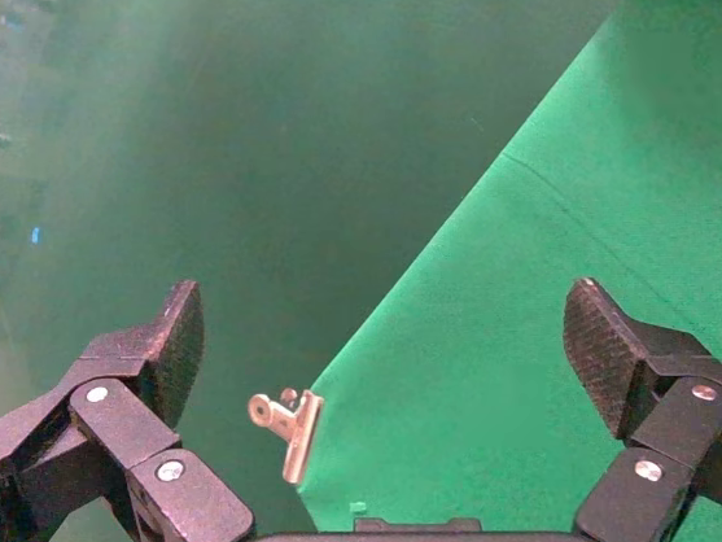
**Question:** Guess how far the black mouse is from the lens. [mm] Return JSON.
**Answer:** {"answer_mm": null}

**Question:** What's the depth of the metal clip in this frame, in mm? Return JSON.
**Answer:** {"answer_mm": 444}

